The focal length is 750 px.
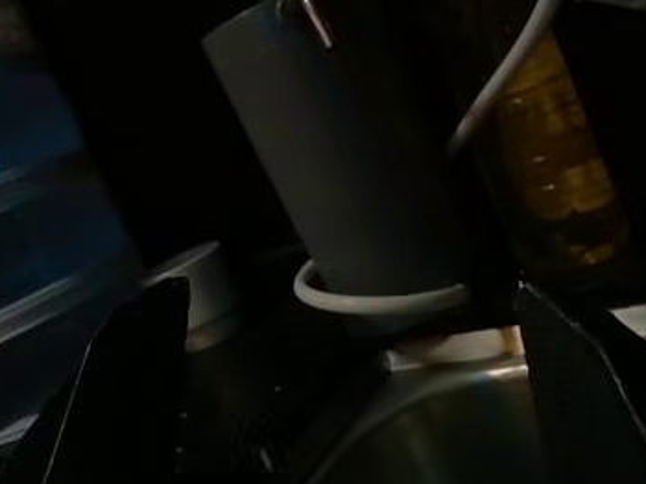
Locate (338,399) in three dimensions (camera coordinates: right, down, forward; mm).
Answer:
(10, 100, 484)

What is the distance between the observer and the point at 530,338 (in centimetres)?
10.4

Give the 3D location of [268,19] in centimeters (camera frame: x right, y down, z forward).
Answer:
(-3.4, -14.0, 45.4)

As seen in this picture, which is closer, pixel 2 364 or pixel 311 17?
pixel 311 17

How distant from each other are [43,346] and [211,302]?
0.487 feet

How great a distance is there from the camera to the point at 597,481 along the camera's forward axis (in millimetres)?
82

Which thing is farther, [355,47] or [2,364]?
[2,364]

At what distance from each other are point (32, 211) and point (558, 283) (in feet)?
1.458

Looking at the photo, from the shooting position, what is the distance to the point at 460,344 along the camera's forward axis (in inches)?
19.21

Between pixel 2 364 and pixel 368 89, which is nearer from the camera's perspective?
pixel 368 89

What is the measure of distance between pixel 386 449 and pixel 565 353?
391mm

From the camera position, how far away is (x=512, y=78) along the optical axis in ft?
1.348

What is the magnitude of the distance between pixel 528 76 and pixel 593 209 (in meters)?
0.094

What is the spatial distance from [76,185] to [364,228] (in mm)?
332

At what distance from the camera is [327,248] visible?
0.508 meters

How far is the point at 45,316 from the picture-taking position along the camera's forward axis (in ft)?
2.024

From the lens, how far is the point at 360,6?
46.4cm

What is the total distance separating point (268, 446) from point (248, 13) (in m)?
0.263

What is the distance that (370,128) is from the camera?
0.471 meters

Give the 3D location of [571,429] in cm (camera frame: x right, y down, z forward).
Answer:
(2.9, 2.2, 8.9)

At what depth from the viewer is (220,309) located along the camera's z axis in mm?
667
